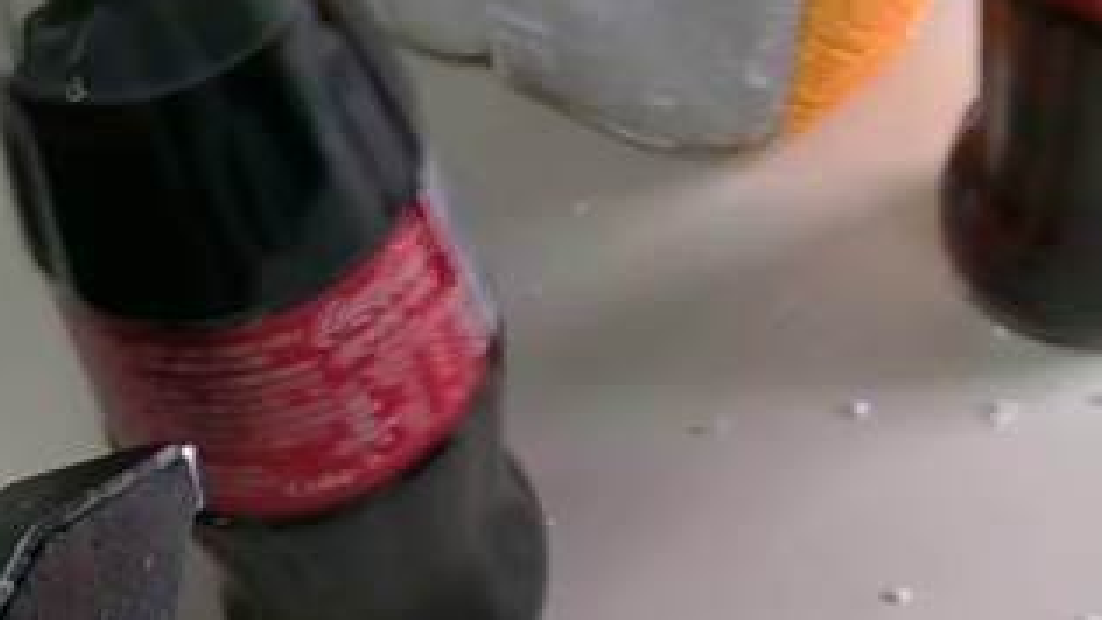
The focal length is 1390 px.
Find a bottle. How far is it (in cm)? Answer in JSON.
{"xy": [257, 264], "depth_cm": 14.7}
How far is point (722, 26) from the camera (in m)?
0.261
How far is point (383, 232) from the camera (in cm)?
15.4
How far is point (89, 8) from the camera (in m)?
0.133
